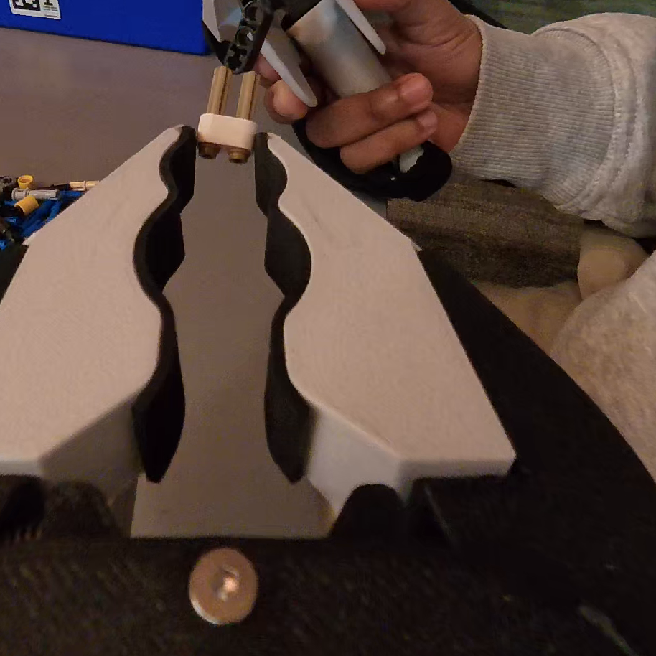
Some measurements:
measured depth of pixel (345, 427) (inches)	3
nearest pick (pixel (499, 83), pixel (150, 415))	pixel (150, 415)
nearest to cam (pixel (481, 366)|pixel (115, 69))	pixel (481, 366)
straight-line distance pixel (481, 366) to pixel (115, 69) (inches)	14
pixel (156, 413) depth estimate (inches)	3
